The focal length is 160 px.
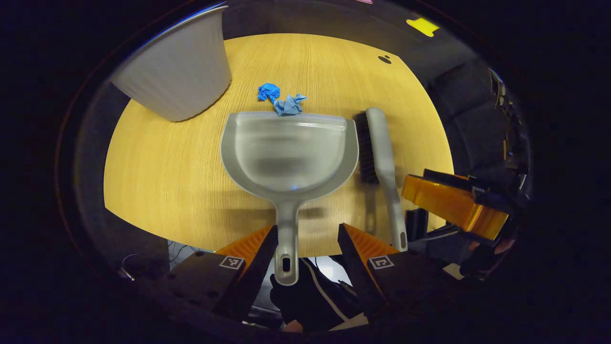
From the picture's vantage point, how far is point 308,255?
0.697 feet

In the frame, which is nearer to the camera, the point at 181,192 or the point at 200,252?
the point at 200,252

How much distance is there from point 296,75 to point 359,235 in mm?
340

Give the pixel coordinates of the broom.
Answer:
(379, 157)

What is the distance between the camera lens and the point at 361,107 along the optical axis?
268 mm

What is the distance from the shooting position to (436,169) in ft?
0.854

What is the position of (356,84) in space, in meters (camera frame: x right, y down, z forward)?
(0.120, -0.236, 0.281)

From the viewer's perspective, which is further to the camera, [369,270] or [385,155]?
[385,155]

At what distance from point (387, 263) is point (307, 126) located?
222mm

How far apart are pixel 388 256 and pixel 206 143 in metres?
0.295

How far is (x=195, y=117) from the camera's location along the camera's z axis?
225mm

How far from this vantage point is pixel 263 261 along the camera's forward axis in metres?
0.094

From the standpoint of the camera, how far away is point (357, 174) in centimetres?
23.8

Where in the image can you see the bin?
(176, 79)

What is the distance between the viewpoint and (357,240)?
0.335 ft

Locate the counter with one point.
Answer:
[157, 162]

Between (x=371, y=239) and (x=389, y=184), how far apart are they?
0.376ft

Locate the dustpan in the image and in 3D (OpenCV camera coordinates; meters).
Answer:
(289, 152), at (-0.023, -0.036, 0.220)

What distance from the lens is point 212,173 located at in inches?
8.52

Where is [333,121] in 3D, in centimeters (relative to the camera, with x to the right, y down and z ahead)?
(4.5, -9.5, 22.4)
